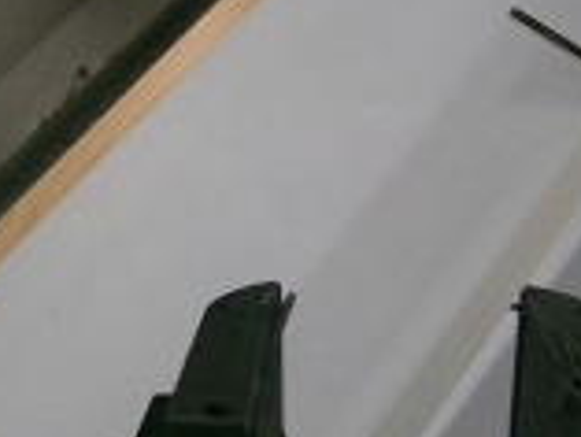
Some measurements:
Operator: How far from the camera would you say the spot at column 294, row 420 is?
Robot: 339 mm or so.
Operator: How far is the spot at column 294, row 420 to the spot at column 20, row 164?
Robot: Somewhere around 1244 mm.
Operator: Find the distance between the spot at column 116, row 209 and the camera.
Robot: Around 452 mm.
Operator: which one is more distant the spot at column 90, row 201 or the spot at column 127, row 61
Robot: It would be the spot at column 127, row 61.
